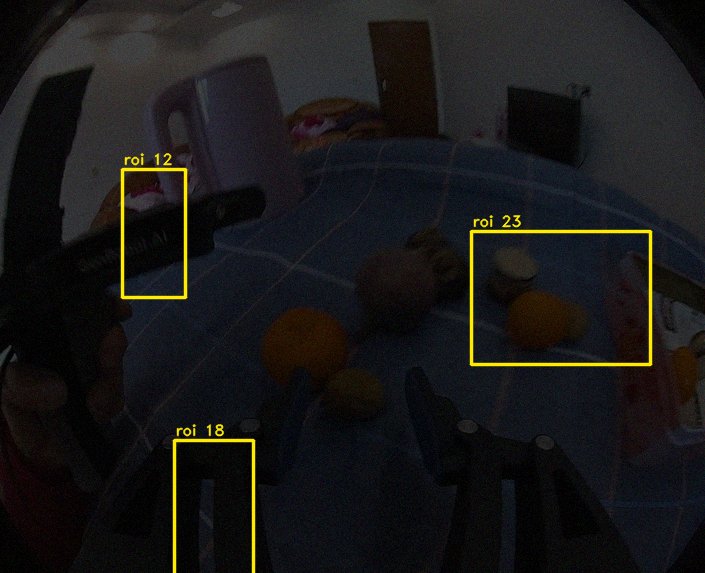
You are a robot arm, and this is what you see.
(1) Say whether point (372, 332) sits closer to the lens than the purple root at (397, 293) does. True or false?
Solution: False.
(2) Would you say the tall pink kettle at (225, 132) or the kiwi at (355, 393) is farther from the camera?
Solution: The tall pink kettle.
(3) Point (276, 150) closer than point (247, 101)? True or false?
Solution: False.
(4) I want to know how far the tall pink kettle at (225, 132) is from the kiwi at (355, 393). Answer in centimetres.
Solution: 29.3 centimeters.
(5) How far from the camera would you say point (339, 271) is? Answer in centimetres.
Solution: 21.6 centimeters.
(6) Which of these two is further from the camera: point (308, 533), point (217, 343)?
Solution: Point (217, 343).
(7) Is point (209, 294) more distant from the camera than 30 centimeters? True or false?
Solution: False.
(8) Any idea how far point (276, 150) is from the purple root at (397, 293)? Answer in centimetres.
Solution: 25.9 centimeters.
